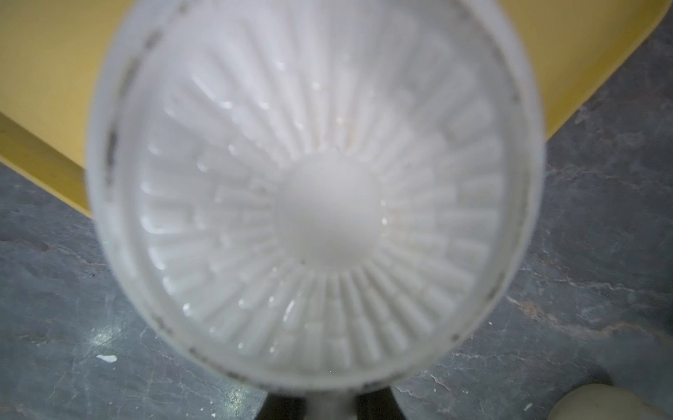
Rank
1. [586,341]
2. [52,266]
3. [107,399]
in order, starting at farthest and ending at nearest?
1. [586,341]
2. [107,399]
3. [52,266]

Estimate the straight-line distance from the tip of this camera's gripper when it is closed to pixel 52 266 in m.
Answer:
0.161

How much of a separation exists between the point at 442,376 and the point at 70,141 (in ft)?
0.884

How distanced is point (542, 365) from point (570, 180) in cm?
14.1

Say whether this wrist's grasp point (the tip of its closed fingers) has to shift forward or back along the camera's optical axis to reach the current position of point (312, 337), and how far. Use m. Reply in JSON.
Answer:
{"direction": "back", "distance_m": 0.052}

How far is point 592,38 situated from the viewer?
121 mm

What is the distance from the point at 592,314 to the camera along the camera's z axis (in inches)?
6.97

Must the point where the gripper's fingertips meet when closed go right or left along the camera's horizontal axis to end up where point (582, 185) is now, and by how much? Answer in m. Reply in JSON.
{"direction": "right", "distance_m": 0.161}

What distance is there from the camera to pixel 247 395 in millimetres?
169

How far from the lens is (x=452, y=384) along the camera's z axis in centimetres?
18.4

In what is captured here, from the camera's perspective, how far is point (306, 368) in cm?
4.1

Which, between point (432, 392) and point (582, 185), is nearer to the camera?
point (582, 185)

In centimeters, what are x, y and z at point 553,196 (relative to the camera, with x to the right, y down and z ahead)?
(14.2, -0.7, 14.8)

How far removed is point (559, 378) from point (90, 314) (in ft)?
1.128

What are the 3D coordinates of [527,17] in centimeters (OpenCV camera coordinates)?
(9.8, -8.9, 11.6)

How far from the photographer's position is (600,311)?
0.177 meters

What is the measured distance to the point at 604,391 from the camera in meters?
0.187

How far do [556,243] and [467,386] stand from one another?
4.81 inches

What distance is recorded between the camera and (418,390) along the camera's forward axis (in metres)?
0.183

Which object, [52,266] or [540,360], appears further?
[540,360]

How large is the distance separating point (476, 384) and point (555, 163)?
0.538 feet

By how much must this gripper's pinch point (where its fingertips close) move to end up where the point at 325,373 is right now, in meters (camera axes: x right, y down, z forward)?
(0.000, -0.024, -0.054)

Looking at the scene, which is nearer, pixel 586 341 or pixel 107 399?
pixel 107 399

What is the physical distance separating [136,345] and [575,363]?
0.327m

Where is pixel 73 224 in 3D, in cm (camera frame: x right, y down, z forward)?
(-13.8, 0.8, 12.7)

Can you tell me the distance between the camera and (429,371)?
178 mm

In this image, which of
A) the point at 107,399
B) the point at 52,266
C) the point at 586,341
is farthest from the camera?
the point at 586,341
